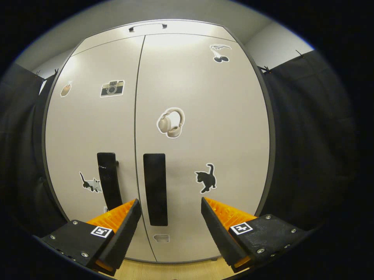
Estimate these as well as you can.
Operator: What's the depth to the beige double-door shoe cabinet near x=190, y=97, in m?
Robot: That's 0.27 m.
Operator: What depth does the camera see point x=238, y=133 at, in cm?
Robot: About 30 cm from the camera.
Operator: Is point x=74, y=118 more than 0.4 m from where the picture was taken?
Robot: No.
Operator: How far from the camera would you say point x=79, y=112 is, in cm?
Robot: Its depth is about 22 cm.
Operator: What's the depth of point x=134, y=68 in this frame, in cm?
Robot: Approximately 25 cm.
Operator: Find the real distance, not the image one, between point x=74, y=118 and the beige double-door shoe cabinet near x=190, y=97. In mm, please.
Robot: Looks like 299 mm.
